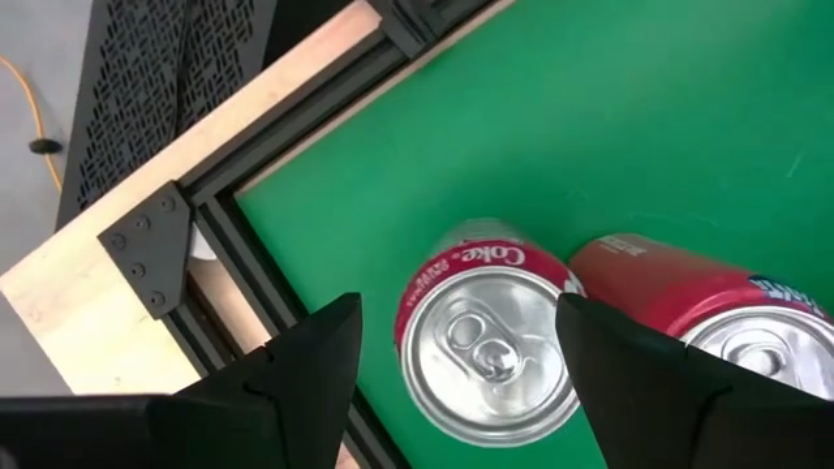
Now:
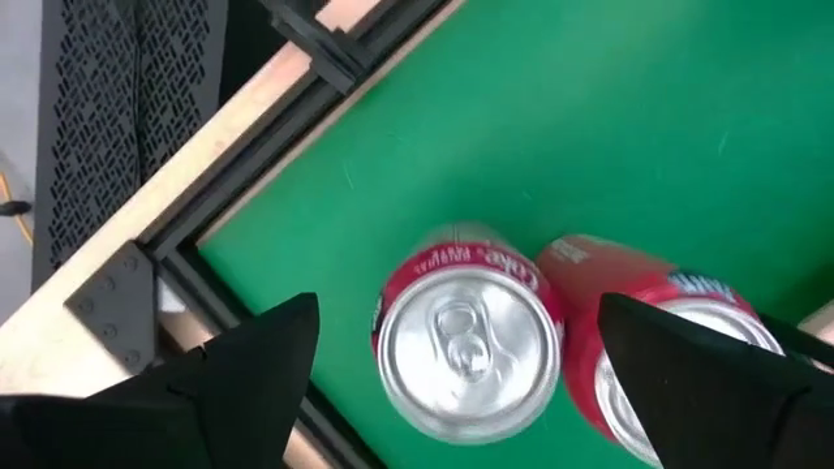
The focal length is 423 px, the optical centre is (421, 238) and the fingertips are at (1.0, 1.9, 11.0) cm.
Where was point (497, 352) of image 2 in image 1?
[526, 352]
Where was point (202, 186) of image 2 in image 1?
[249, 137]
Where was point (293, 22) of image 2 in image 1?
out of view
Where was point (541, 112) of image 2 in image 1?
[606, 105]
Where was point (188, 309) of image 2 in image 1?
[218, 259]
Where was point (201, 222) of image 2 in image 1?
[243, 172]
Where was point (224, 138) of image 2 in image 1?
[278, 91]
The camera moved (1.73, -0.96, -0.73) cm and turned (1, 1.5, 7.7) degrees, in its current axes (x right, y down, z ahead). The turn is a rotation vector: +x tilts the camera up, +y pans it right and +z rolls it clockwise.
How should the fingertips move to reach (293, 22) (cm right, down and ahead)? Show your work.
Same point in image 1: out of view, so can't triangulate
Estimated depth ≈ 20.5 cm
Right of the camera = (x - centre x) * depth / focal length = (293 - 421) * 20.5 / 423 = -6.2 cm
Down from the camera = (y - centre y) * depth / focal length = (22 - 238) * 20.5 / 423 = -10.5 cm
From the fingertips = (right, down, depth) - fingertips = (-6.2, -10.5, 20.5) - (1.0, 1.9, 11.0) = (-7.2, -12.4, 9.5) cm
Would closing now pinch that exact spot? no
